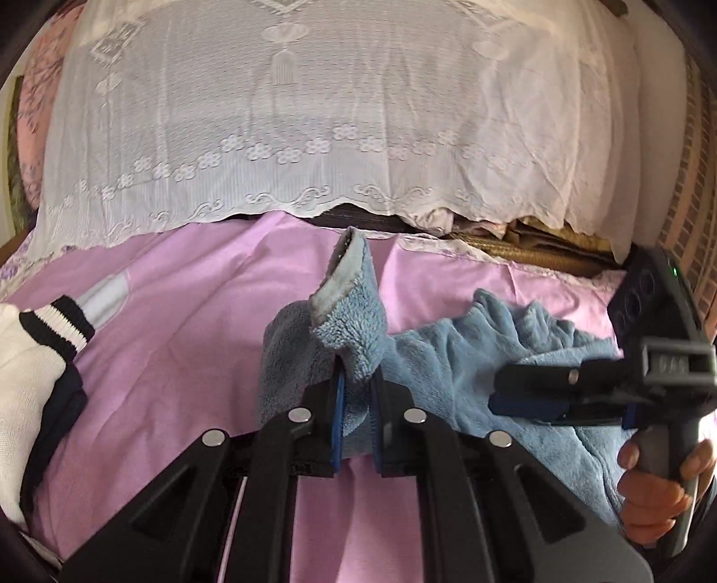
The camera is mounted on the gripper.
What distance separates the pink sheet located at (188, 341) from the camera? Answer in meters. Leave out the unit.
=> 0.255
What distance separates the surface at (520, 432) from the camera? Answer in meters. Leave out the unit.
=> 0.202
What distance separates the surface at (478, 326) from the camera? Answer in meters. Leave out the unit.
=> 0.329
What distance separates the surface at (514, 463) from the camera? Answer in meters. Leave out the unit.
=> 0.052
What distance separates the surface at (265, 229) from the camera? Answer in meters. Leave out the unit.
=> 0.461
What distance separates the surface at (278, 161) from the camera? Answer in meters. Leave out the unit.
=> 0.505
